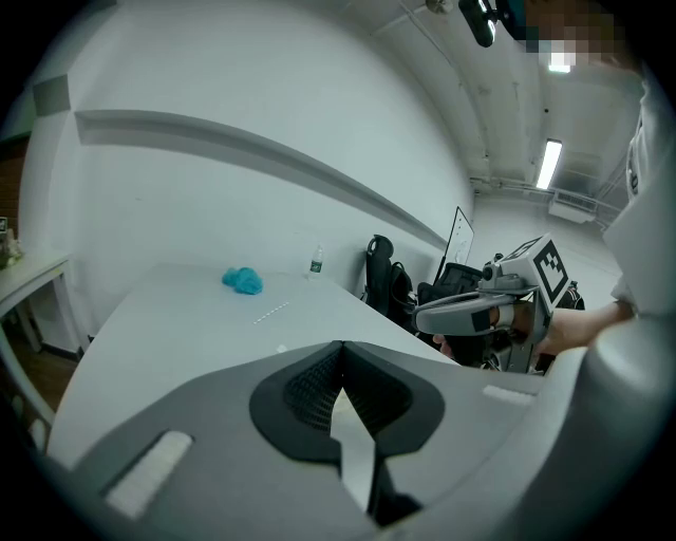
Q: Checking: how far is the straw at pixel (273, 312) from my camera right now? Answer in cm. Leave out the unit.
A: 53.0
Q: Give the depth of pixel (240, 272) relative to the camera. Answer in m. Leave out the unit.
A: 0.611
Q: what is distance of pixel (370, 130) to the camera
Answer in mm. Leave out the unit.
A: 986
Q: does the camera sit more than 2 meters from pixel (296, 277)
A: No
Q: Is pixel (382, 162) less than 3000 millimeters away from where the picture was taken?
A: Yes
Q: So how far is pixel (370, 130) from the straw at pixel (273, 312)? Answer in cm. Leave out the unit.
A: 138.2
